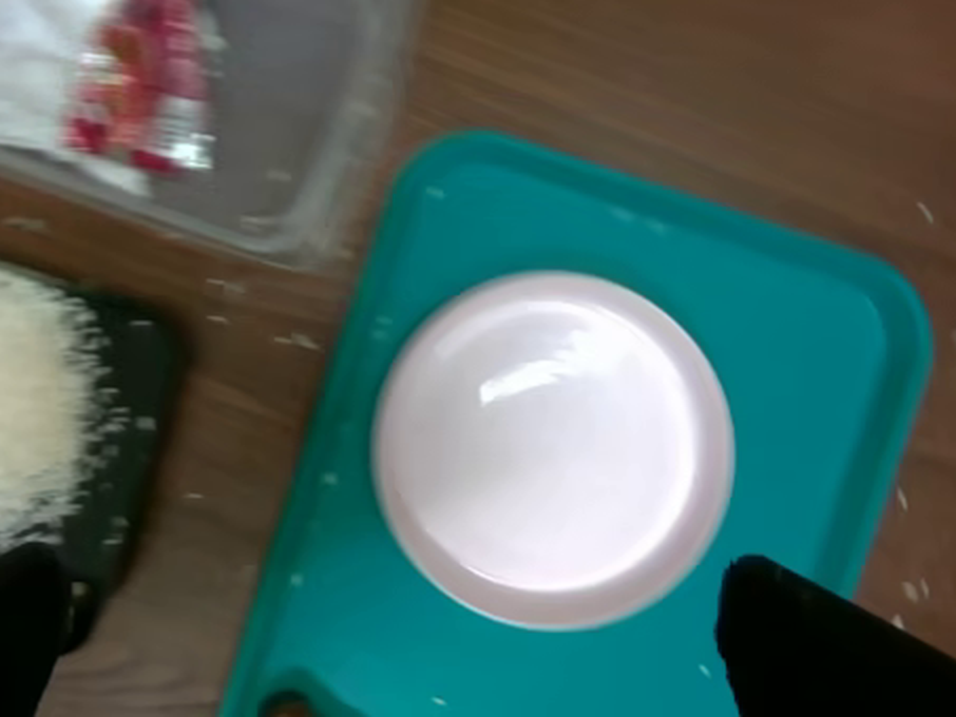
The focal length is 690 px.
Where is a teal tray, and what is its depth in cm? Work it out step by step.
Position in the image: (802, 317)
Edge pixels: (318, 410), (854, 582)
Size in pixels = √((854 − 318)² + (582 − 410)²) = 563 px
Actual size ≈ 31.3 cm
Depth = focal length × actual size ÷ size in pixels = 690 × 31.3 ÷ 563 = 38.4 cm
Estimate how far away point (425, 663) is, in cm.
38.1
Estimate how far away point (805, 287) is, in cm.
38.1
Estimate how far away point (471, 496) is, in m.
0.375
